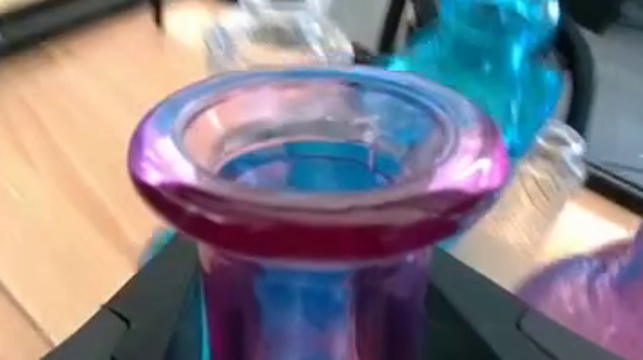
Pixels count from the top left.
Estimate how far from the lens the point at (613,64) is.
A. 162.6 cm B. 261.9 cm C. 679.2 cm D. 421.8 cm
B. 261.9 cm
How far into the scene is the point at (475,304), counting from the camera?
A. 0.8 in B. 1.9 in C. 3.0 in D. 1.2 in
C. 3.0 in
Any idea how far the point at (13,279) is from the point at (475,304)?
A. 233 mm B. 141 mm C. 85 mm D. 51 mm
A. 233 mm
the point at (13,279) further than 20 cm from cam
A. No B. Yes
B. Yes
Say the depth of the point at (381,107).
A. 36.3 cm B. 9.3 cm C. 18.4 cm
B. 9.3 cm
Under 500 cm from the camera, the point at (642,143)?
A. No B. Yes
B. Yes
